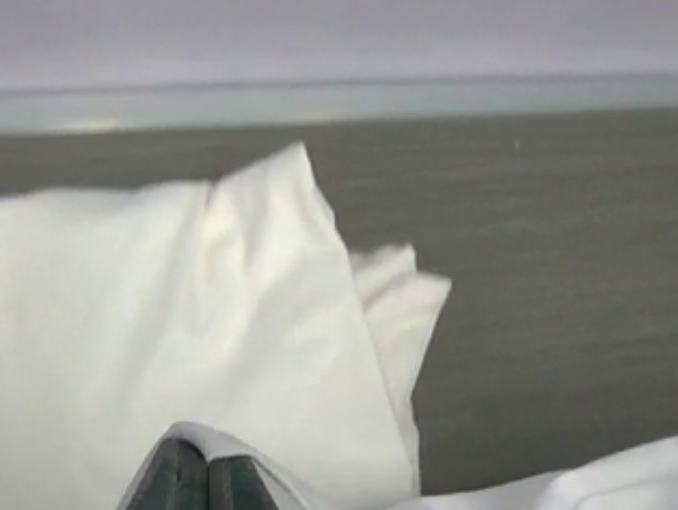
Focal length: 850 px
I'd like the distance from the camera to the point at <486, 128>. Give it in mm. It's 520 millimetres away.
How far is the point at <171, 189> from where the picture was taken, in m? Depth: 0.412 metres.
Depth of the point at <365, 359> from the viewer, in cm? The point at <365, 359> sits about 38.5 centimetres away.
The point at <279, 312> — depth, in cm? It's roughly 39.1 centimetres from the lens.
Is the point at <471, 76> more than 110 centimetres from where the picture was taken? No
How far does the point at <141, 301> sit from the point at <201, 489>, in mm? It comes to 274 millimetres.
